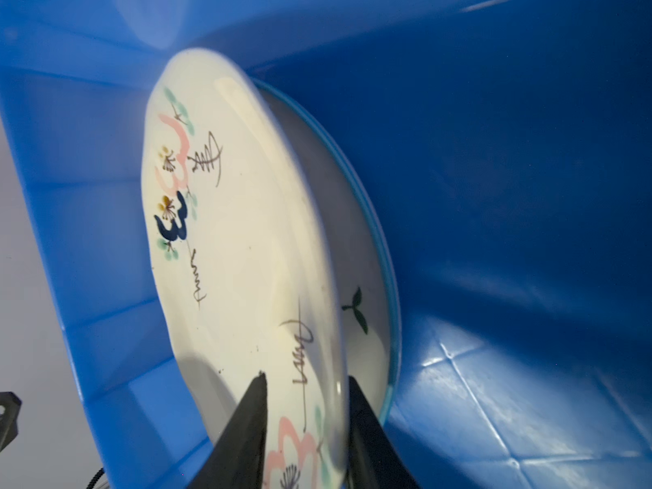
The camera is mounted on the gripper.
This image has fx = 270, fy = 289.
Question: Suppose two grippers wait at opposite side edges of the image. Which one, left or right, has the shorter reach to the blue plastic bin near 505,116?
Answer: right

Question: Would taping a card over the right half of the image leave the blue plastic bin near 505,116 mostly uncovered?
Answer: no

